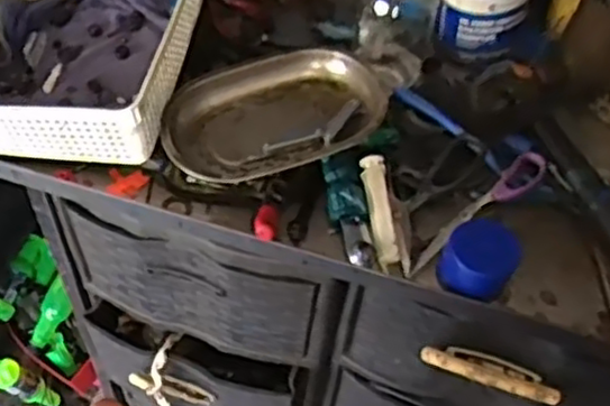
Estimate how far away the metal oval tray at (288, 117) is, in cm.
77.9
